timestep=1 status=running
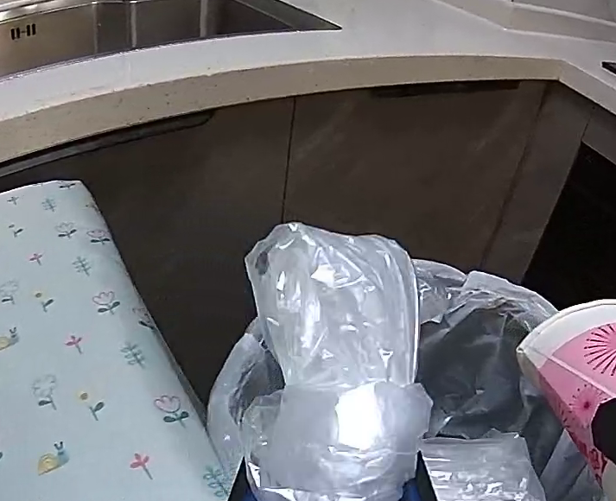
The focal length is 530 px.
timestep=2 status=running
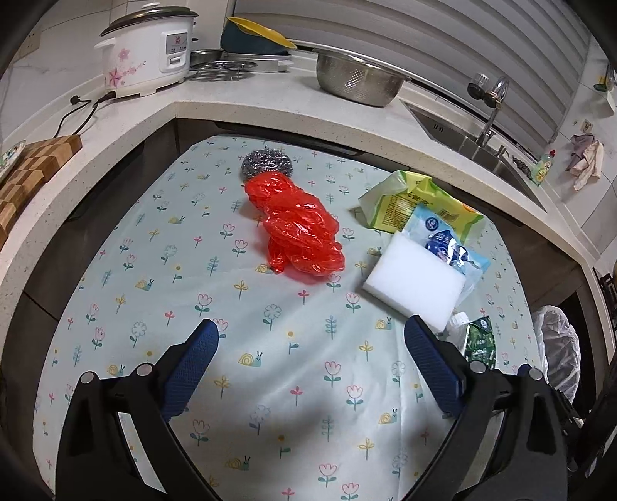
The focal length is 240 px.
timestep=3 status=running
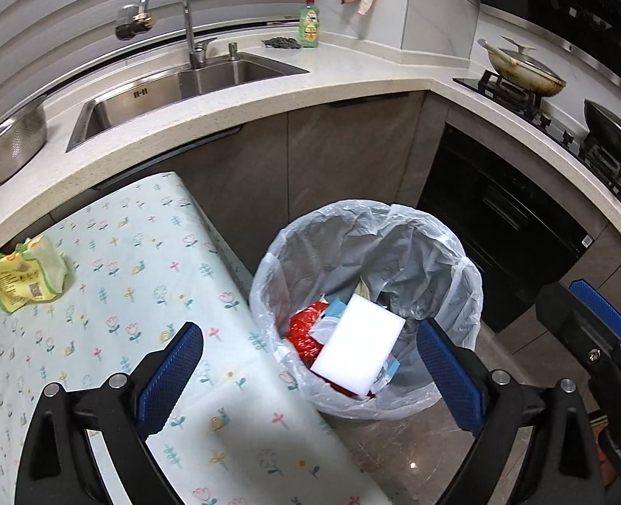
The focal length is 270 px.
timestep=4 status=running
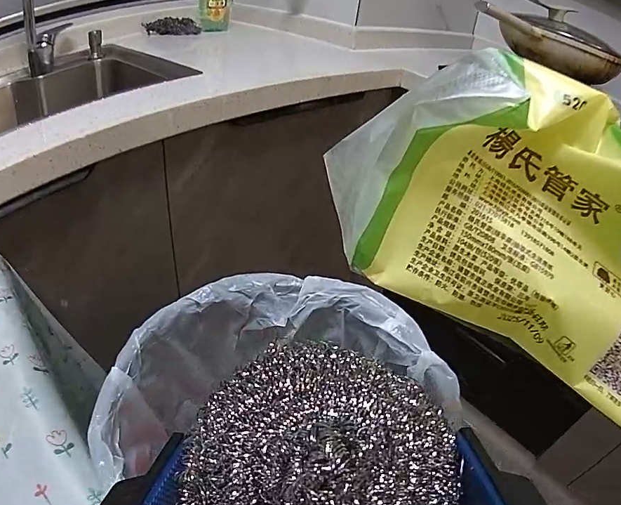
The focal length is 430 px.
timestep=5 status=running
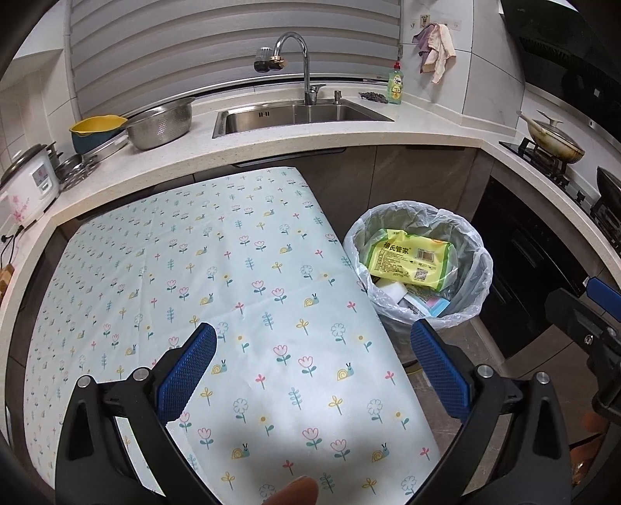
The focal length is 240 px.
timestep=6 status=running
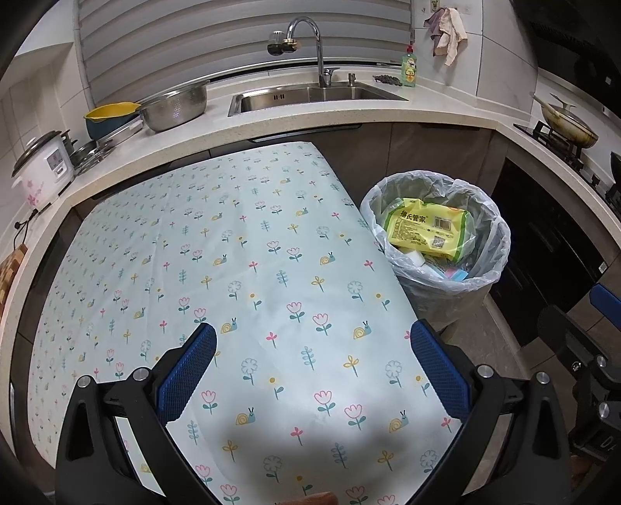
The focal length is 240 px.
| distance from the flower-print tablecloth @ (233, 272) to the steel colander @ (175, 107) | 62.6 centimeters. |
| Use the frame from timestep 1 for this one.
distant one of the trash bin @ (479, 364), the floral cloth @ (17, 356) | The trash bin. |
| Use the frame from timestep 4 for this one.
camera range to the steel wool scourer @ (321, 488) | 8.7 centimeters. |
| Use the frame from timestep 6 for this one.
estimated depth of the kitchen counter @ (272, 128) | 52.1 centimeters. |
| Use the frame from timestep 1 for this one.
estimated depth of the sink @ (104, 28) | 84.1 centimeters. |
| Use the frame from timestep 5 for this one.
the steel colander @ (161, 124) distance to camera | 54.0 centimeters. |
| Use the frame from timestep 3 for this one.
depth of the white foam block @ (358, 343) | 28.4 centimeters. |
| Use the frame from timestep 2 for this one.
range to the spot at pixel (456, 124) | 77.9 centimeters. |
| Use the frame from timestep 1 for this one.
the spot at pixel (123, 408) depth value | 27.3 centimeters. |
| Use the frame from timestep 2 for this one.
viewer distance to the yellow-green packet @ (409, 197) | 28.4 centimeters. |
